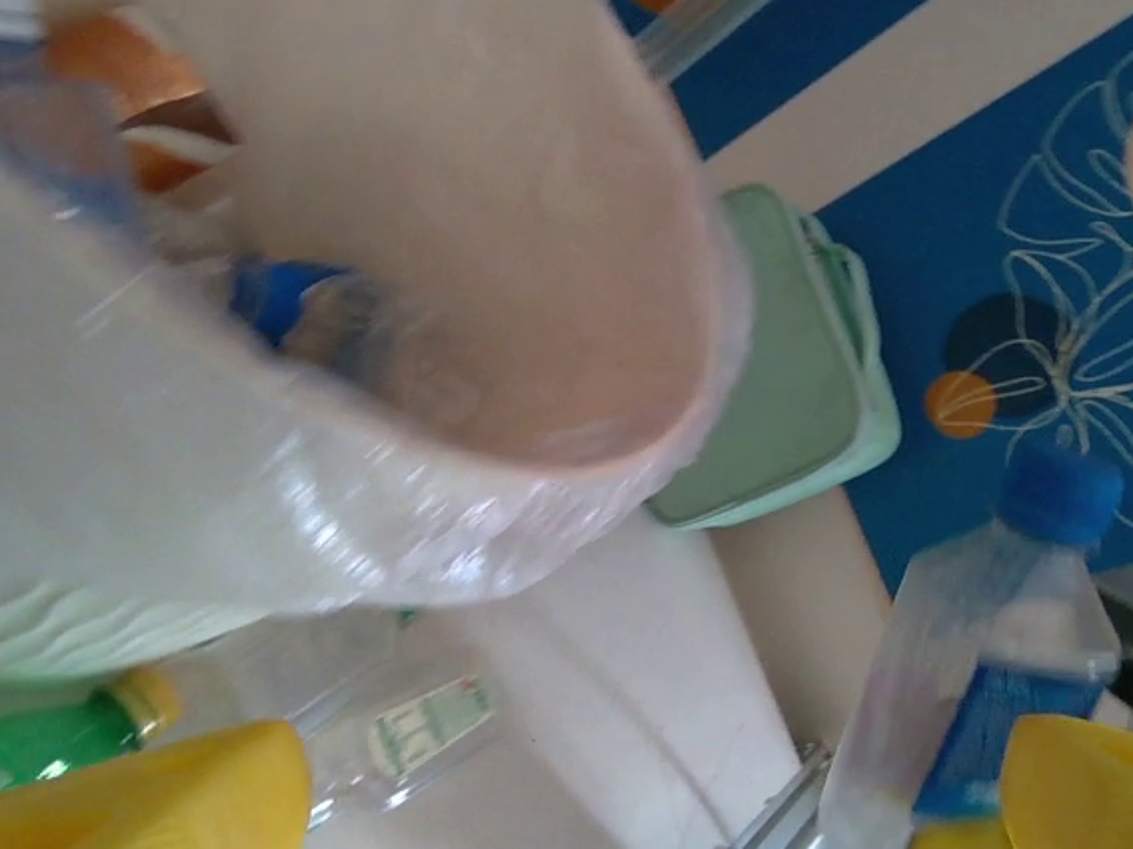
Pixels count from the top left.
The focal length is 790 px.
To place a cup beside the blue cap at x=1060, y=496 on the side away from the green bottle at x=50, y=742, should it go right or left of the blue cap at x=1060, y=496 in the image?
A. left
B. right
B
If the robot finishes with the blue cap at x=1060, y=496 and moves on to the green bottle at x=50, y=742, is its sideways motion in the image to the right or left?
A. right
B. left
B
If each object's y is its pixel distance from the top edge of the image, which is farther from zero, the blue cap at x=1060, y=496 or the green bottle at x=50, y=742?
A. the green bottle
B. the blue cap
A
